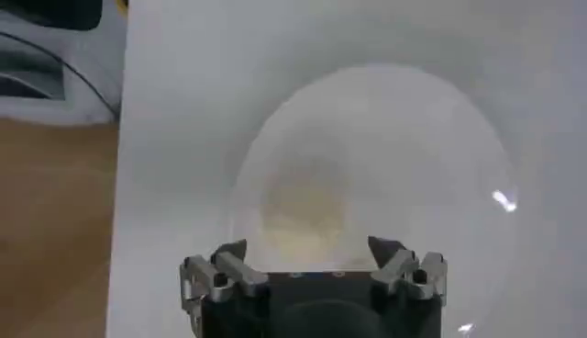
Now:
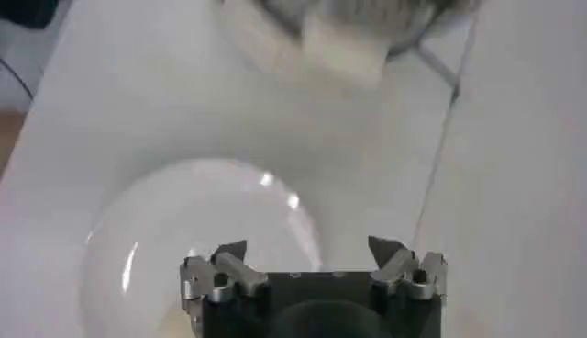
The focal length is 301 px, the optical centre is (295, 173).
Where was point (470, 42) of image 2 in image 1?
out of view
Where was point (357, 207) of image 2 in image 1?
[538, 104]
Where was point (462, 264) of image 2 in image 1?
out of view
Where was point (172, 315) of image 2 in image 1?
hidden
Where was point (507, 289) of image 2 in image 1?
out of view
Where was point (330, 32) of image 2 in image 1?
out of view
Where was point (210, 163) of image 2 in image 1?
[352, 76]
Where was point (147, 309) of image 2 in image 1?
hidden
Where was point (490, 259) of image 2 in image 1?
out of view
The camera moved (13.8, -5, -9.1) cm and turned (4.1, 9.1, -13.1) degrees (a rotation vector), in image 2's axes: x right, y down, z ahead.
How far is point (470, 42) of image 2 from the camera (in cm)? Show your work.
Match in image 1: out of view, so can't triangulate
Depth by eye ≈ 56.3 cm
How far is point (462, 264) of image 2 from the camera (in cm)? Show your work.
Match in image 1: out of view, so can't triangulate
Depth by eye ≈ 42.9 cm
